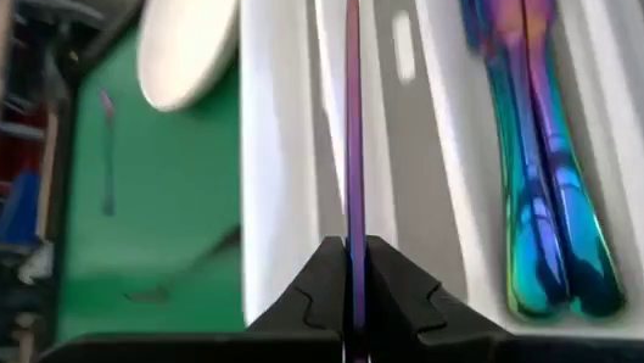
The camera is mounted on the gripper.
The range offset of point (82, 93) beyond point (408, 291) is 60 cm.
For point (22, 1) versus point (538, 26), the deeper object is point (22, 1).
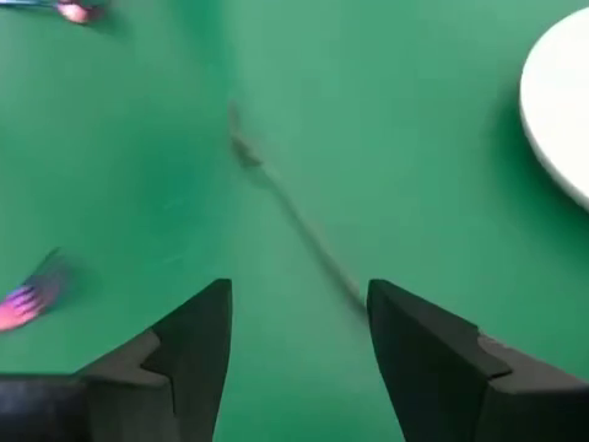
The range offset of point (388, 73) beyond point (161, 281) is 7 cm.
